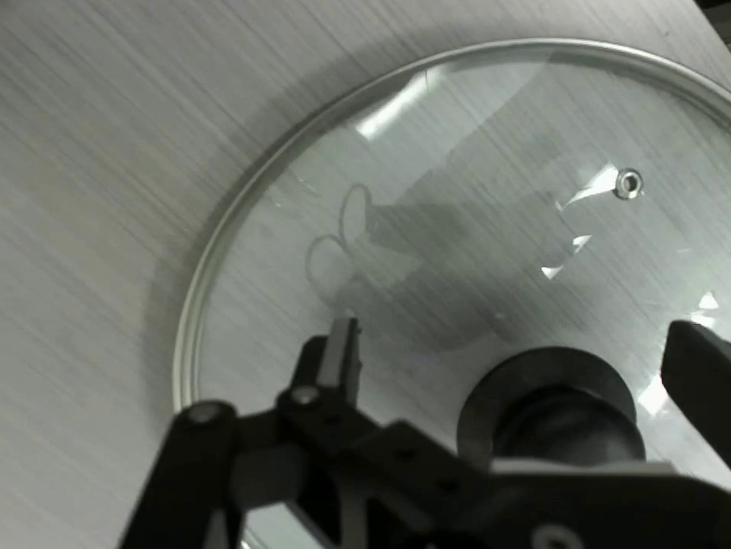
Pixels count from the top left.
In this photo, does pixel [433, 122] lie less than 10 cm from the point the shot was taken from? no
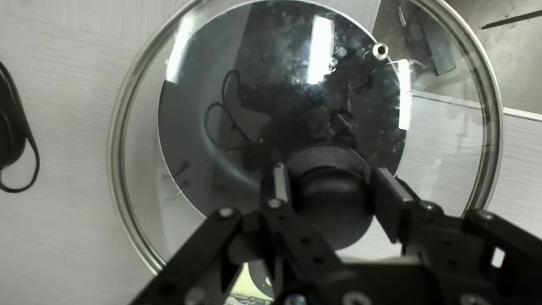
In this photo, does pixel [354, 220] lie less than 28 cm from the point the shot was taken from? yes
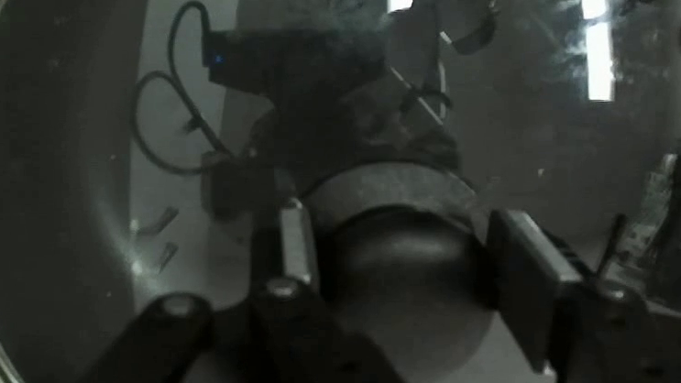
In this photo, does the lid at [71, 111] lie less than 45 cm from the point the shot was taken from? yes
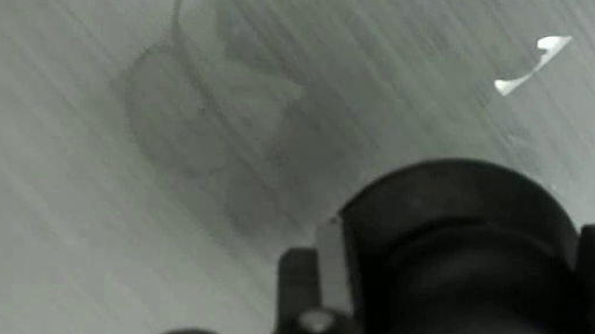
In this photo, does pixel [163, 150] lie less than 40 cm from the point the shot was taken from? yes
